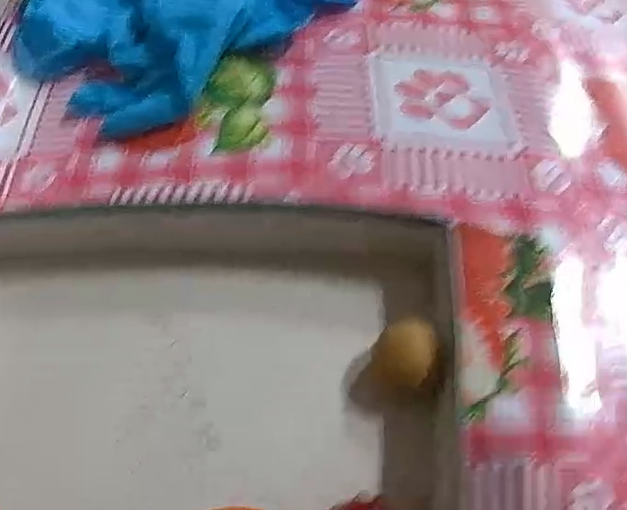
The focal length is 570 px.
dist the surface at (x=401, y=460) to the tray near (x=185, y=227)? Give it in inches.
4.8 in.
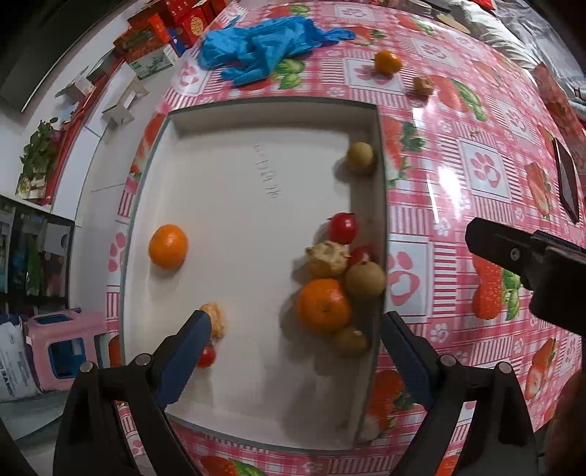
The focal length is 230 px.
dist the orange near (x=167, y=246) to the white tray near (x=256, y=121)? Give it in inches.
5.6 in.
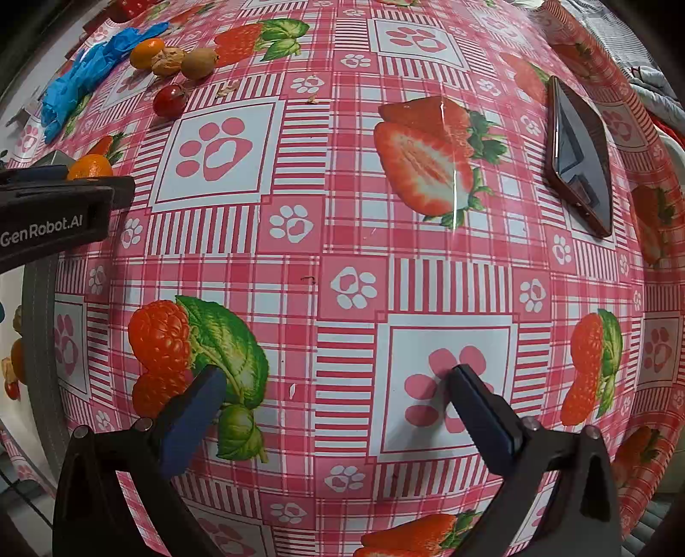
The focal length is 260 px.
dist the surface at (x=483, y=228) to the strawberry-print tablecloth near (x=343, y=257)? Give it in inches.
2.9 in.
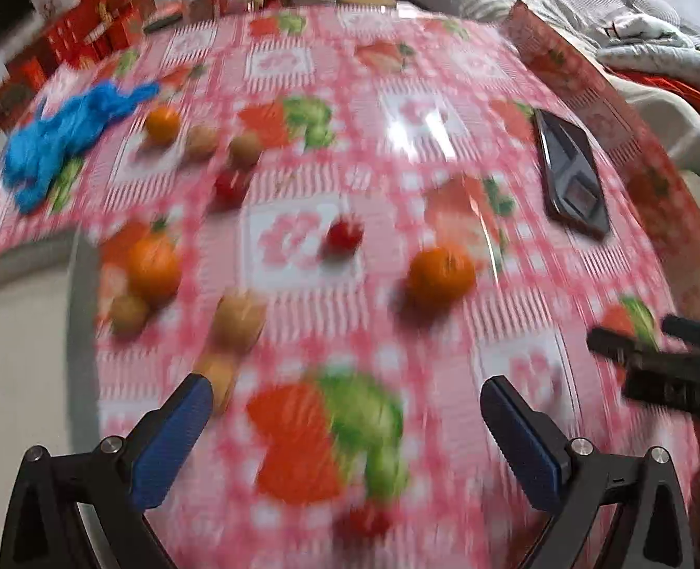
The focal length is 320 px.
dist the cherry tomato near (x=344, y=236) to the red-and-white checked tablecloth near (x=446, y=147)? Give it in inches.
5.3 in.
